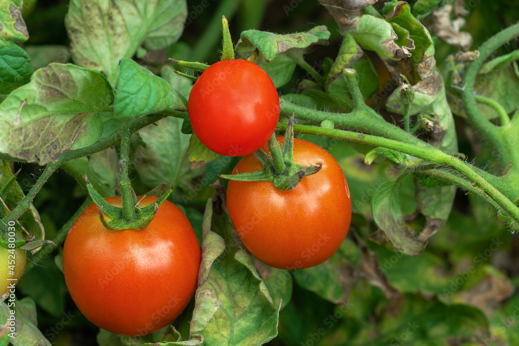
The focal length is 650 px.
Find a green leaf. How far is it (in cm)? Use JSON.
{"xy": [283, 41], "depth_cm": 24.3}
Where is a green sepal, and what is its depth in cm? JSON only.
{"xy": [275, 166], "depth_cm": 25.1}
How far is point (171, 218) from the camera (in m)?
0.266
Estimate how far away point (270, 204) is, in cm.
25.5
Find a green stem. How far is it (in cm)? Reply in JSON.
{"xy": [125, 178], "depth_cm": 24.7}
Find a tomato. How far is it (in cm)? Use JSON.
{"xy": [132, 270], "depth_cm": 25.1}
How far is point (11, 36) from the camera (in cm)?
25.3
